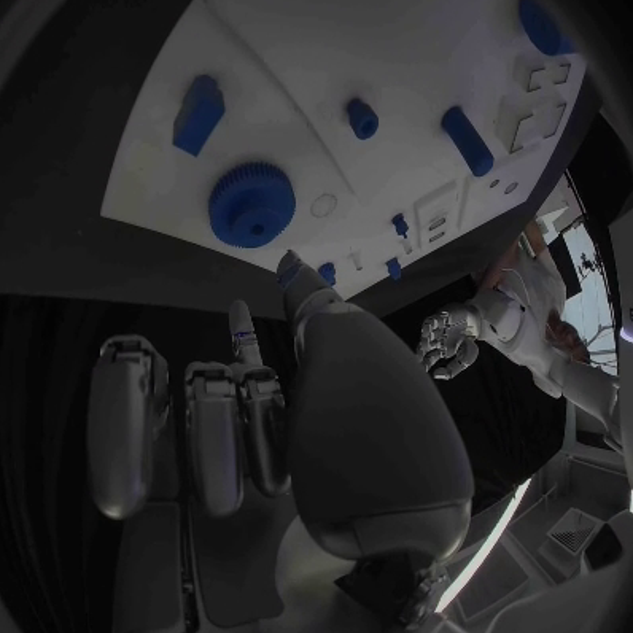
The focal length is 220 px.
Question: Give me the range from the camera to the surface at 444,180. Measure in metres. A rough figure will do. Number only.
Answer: 0.19

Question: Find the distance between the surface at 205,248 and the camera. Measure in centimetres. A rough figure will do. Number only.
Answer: 17

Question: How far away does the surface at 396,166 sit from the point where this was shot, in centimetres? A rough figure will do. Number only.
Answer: 14

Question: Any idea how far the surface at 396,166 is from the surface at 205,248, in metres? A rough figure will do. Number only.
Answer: 0.16

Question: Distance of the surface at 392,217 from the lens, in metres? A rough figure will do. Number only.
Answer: 0.23

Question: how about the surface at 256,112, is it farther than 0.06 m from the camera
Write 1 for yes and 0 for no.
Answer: 1

